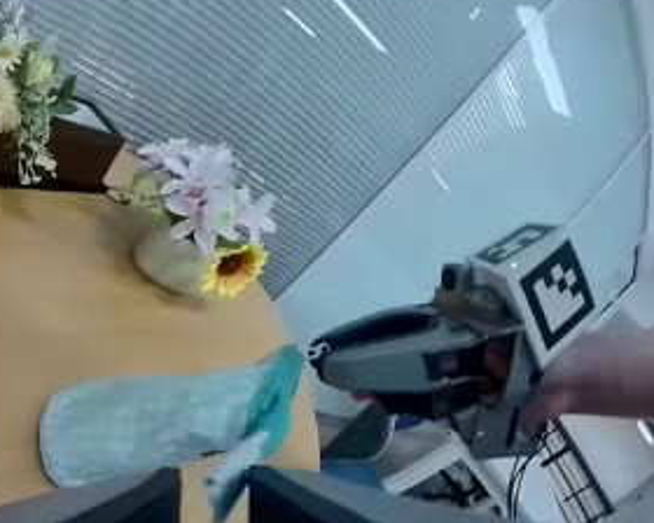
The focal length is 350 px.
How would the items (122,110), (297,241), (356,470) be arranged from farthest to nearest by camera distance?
1. (297,241)
2. (356,470)
3. (122,110)

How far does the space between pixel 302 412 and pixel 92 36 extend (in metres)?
0.88

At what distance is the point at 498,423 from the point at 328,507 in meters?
0.21

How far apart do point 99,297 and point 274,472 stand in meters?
0.34

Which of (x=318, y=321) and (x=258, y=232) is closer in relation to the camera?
(x=258, y=232)

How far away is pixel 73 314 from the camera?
286mm

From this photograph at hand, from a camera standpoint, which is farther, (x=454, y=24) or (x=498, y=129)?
(x=498, y=129)

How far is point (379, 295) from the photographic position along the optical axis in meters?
1.56

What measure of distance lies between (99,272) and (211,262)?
140 mm

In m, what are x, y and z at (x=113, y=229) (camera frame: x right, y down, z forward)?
(-0.305, -0.052, 0.447)

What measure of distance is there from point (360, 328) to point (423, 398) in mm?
71

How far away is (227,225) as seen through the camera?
414mm

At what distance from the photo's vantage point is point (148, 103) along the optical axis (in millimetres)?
753

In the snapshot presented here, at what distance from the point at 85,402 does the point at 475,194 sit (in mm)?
1486

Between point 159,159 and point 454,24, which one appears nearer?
point 159,159

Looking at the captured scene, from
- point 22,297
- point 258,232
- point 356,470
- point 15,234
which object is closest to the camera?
point 22,297

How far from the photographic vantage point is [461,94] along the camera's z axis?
1123 millimetres

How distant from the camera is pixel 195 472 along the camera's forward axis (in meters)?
0.27

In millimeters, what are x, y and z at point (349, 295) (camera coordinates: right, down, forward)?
(94, 138, 1483)

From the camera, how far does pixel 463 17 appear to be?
3.175 ft

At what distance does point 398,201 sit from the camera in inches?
50.44

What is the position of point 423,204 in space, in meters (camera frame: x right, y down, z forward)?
(0.358, -0.210, 1.338)

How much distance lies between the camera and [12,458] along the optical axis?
15.1 cm
